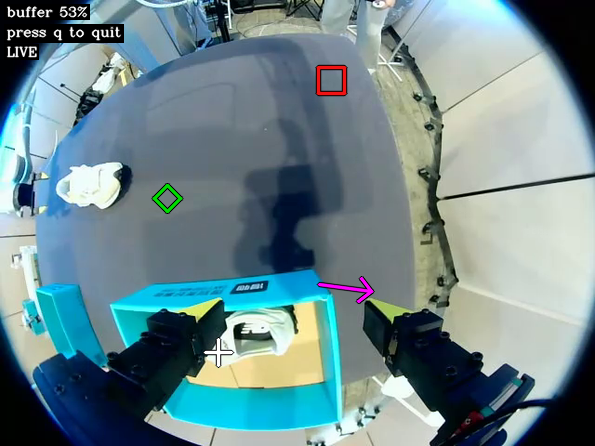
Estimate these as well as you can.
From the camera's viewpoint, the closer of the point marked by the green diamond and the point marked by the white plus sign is the point marked by the white plus sign.
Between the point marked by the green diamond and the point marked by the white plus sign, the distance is 0.315 m.
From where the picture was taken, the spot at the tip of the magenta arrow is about 0.375 m away.
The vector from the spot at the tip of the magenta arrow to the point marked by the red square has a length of 0.492 m.
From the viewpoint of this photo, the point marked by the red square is 0.369 m away.
